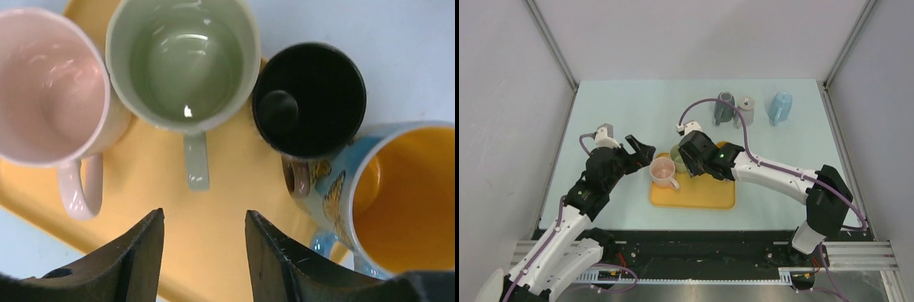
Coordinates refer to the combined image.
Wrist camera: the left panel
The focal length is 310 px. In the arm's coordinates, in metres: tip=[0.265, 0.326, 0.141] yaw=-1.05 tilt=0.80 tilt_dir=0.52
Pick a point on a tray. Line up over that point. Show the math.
Tray: pixel (149, 161)
Spot straight below the gripper: (206, 188)
Offset right in the image ~ -0.050 m
Offset up in the image ~ 0.025 m
Image right, in the arm's axes = (cos(yaw), sin(yaw)) = (cos(-1.05), sin(-1.05)) = (0.498, -0.867)
Image up, in the arm's axes = (-sin(yaw), cos(yaw)) = (0.867, 0.498)
Move = offset right * image right + offset up * image up = -0.050 * (0.498, -0.867) + 0.025 * (0.867, 0.498) = (-0.003, 0.056) m
Target = tip + move = (0.265, 0.326) + (-0.003, 0.056) = (0.262, 0.382) m
Distance to move = sqrt((-0.003)**2 + 0.056**2) = 0.056 m
Lined up already (within 0.02 m)? 0.056 >= 0.02, so no
